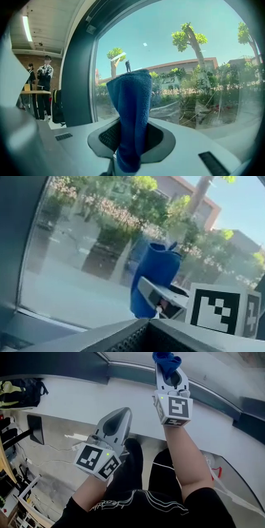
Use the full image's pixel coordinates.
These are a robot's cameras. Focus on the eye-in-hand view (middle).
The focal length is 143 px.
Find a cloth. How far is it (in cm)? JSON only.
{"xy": [152, 278], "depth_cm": 25.7}
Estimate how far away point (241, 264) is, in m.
0.481
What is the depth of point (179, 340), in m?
0.074
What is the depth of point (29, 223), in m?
0.211
